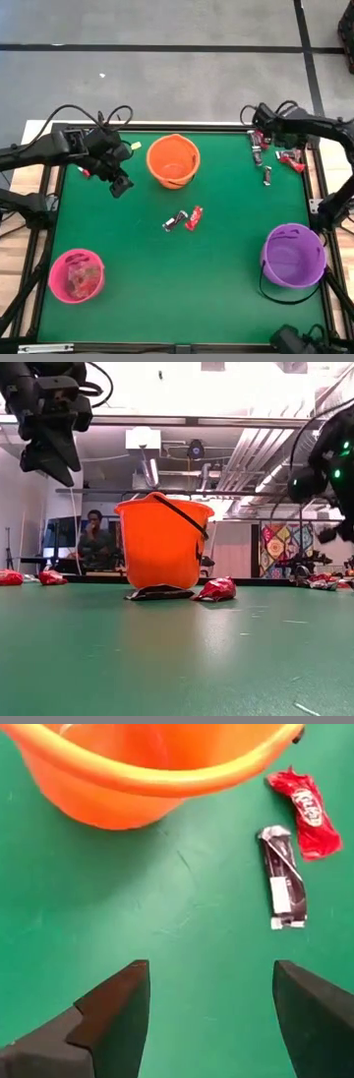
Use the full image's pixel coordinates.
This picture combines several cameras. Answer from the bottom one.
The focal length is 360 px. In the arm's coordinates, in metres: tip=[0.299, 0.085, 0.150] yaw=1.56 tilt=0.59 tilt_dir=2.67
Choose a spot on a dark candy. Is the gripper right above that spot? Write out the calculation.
Dark candy: pixel (281, 874)
Where the gripper would land: (136, 980)
Offset right in the image ≈ 0.116 m
Offset up in the image ≈ 0.084 m
Image right, in the arm's axes = (cos(yaw), sin(yaw)) = (cos(1.56), sin(1.56)) = (0.011, 1.000)
Image up, in the arm's axes = (-sin(yaw), cos(yaw)) = (-1.000, 0.011)
Move = offset right * image right + offset up * image up = 0.116 * (0.011, 1.000) + 0.084 * (-1.000, 0.011) = (-0.083, 0.117) m
New position = tip + move = (0.299, 0.085) + (-0.083, 0.117) = (0.216, 0.202) m
Length of the move = sqrt((-0.083)^2 + 0.117^2) = 0.143 m
Lined up (within 0.02 m)? 0.143 >= 0.02, so no
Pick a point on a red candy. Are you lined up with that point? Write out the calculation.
Red candy: pixel (305, 808)
Where the gripper would land: (136, 980)
Offset right in the image ≈ 0.137 m
Offset up in the image ≈ 0.141 m
Image right, in the arm's axes = (cos(yaw), sin(yaw)) = (cos(1.56), sin(1.56)) = (0.011, 1.000)
Image up, in the arm's axes = (-sin(yaw), cos(yaw)) = (-1.000, 0.011)
Move = offset right * image right + offset up * image up = 0.137 * (0.011, 1.000) + 0.141 * (-1.000, 0.011) = (-0.139, 0.139) m
New position = tip + move = (0.299, 0.085) + (-0.139, 0.139) = (0.160, 0.224) m
Length of the move = sqrt((-0.139)^2 + 0.139^2) = 0.197 m
Lined up (within 0.02 m)? 0.197 >= 0.02, so no
